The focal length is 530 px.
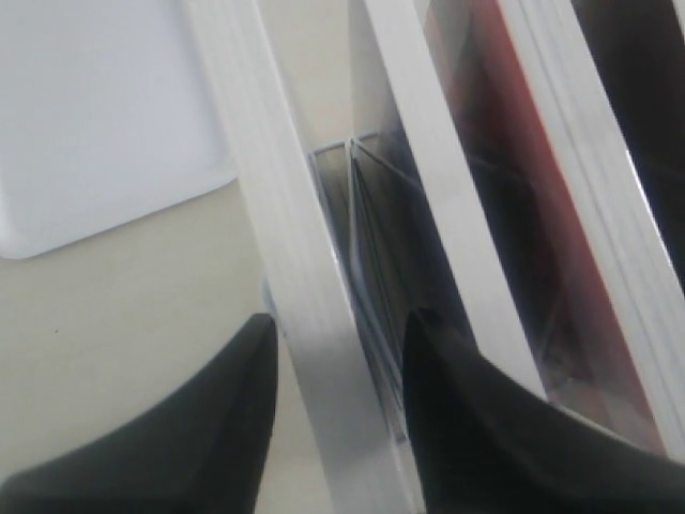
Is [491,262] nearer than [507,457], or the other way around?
[507,457]

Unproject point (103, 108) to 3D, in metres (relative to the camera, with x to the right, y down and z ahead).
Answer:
(-0.164, -0.086, 0.368)

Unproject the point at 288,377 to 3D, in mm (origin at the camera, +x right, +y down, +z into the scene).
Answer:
(-33, 91, 332)

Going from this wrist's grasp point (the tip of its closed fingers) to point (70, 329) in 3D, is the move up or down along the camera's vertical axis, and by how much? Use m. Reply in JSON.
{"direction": "down", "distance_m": 0.032}

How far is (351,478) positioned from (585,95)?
103mm

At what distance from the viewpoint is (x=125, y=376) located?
0.344m

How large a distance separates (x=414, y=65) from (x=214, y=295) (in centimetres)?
24.7

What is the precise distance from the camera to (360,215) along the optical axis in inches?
13.05

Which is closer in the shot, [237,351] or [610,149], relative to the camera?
[237,351]

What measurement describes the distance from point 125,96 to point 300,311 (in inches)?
11.86

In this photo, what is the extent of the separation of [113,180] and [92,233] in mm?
39

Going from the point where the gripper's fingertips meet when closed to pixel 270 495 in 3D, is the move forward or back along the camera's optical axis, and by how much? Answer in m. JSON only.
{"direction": "forward", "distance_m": 0.204}

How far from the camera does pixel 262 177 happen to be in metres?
0.130

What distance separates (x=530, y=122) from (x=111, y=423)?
1.054 feet

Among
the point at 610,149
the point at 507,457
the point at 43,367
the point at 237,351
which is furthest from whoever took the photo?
the point at 43,367

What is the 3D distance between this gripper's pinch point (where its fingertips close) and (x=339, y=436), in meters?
0.014

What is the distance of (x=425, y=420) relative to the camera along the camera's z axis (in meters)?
0.102

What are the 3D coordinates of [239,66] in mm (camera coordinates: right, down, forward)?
(-25, -42, 133)

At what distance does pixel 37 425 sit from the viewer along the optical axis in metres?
0.346

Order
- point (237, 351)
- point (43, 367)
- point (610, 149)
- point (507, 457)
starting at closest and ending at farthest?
point (507, 457) < point (237, 351) < point (610, 149) < point (43, 367)

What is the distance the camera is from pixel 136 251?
0.354 m

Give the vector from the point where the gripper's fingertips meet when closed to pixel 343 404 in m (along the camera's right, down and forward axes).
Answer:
(-0.001, 0.007, 0.002)

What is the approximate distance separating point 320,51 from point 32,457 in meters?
0.325

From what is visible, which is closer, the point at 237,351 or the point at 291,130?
the point at 237,351

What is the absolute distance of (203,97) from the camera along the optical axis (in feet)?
1.186

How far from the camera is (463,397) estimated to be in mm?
80

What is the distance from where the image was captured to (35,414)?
1.139ft
